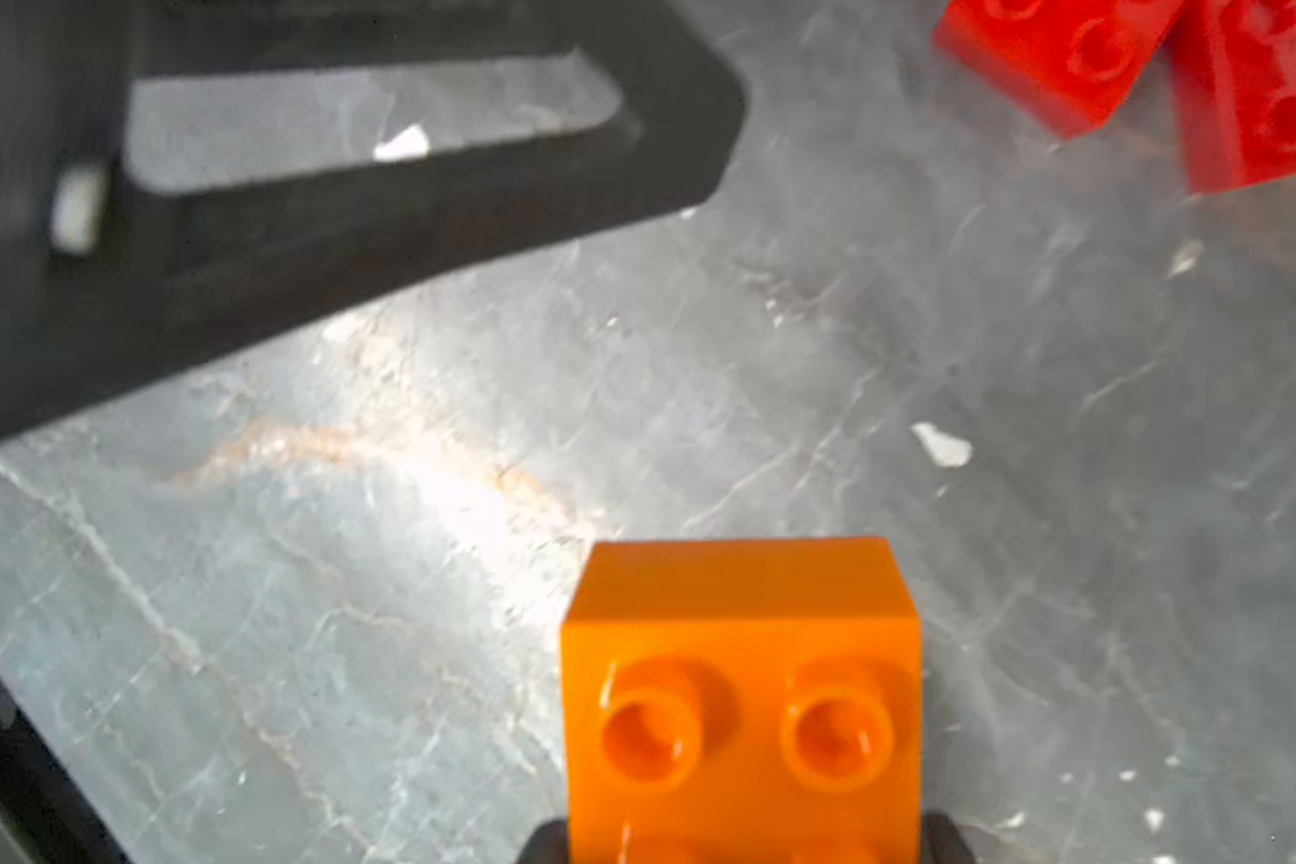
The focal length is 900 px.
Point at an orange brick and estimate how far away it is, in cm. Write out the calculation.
Pixel: (737, 661)
Edges: (569, 839), (920, 837)
Span in pixels = √((920 − 569)² + (839 − 837)²) = 351 px
Real span ≈ 3.2 cm
Depth = focal length × real span ÷ span in pixels = 900 × 3.2 ÷ 351 = 8.2 cm
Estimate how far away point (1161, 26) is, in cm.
14.4
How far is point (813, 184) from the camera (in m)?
0.17
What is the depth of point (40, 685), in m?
0.19
